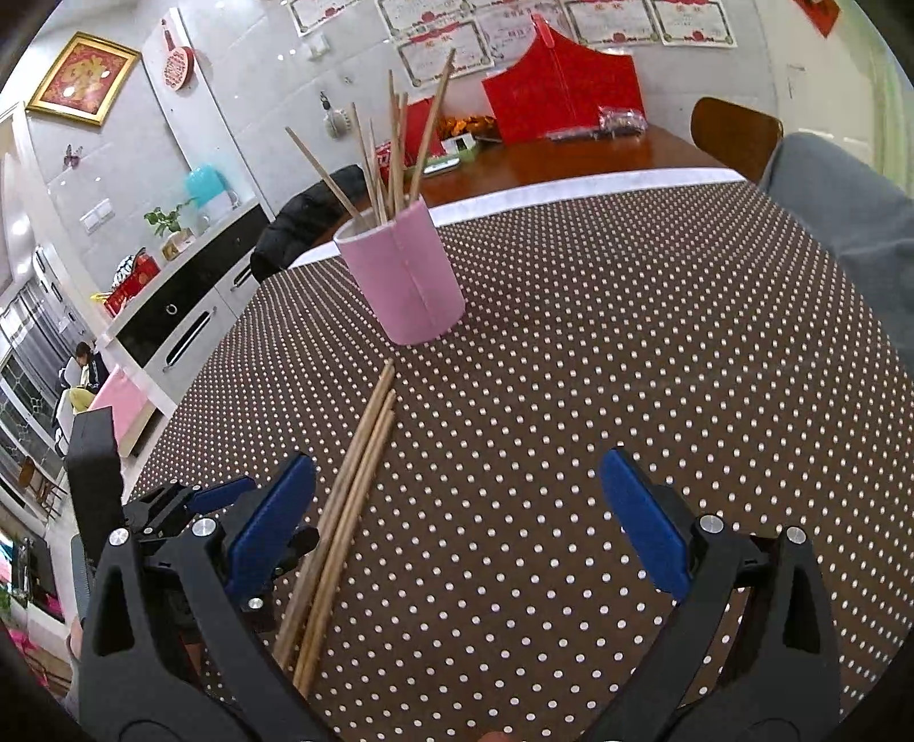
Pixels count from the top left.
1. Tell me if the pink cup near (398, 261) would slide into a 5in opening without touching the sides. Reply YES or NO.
YES
